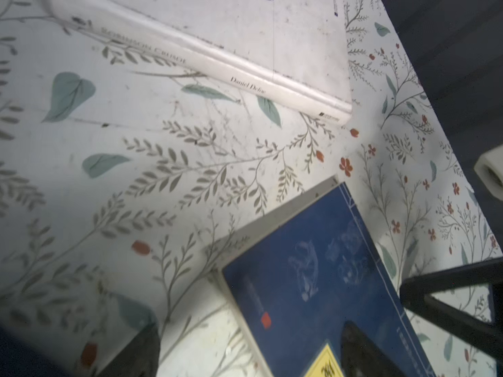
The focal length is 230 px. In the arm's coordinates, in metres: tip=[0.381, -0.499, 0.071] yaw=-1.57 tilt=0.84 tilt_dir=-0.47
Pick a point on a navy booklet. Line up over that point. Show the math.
Navy booklet: pixel (310, 279)
Where the gripper would land: (210, 316)
Gap right in the picture ≈ 0.064 m
Gap up in the picture ≈ 0.018 m
Picture right, in the arm's axes = (cos(yaw), sin(yaw)) = (cos(-1.57), sin(-1.57)) = (0.001, -1.000)
Picture up, in the arm's axes = (-sin(yaw), cos(yaw)) = (1.000, 0.001)
Move = gap right × picture right + gap up × picture up = 0.064 × (0.001, -1.000) + 0.018 × (1.000, 0.001) = (0.018, -0.064) m
Goal = tip + move = (0.381, -0.499) + (0.018, -0.064) = (0.399, -0.563) m
Distance to move = √(0.018² + (-0.064)²) = 0.066 m
Lined up before the move (within 0.02 m)? 0.066 ≥ 0.02, so no
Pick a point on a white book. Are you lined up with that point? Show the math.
White book: pixel (270, 46)
Where the gripper would land: (210, 316)
Gap right in the picture ≈ 0.032 m
Gap up in the picture ≈ 0.178 m
Picture right, in the arm's axes = (cos(yaw), sin(yaw)) = (cos(-1.57), sin(-1.57)) = (0.001, -1.000)
Picture up, in the arm's axes = (-sin(yaw), cos(yaw)) = (1.000, 0.001)
Move = gap right × picture right + gap up × picture up = 0.032 × (0.001, -1.000) + 0.178 × (1.000, 0.001) = (0.178, -0.032) m
Goal = tip + move = (0.381, -0.499) + (0.178, -0.032) = (0.559, -0.531) m
Distance to move = √(0.178² + (-0.032)²) = 0.181 m
Lined up (within 0.02 m)? 0.181 ≥ 0.02, so no
